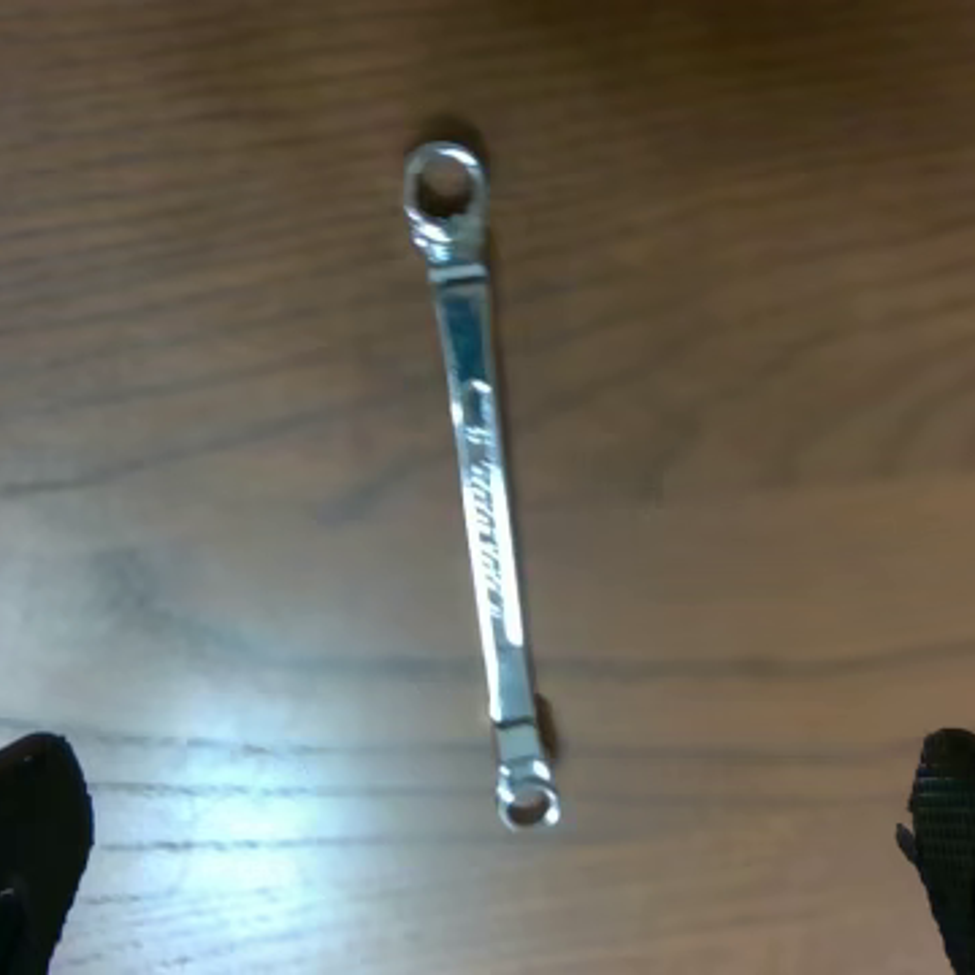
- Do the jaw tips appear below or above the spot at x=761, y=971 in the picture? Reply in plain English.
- In the picture, the jaw tips are above the spot at x=761, y=971.
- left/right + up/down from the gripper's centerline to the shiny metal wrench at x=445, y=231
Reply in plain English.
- Depth aside, aligning with the shiny metal wrench at x=445, y=231 needs a move of 0.3 inches to the left and 1.6 inches up.
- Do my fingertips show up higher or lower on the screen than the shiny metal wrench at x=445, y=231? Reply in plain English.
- The fingertips are lower in the photo.
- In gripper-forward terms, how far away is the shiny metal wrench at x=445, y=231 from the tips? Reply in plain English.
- To be level with the shiny metal wrench at x=445, y=231, the gripper must still advance 4.9 inches.
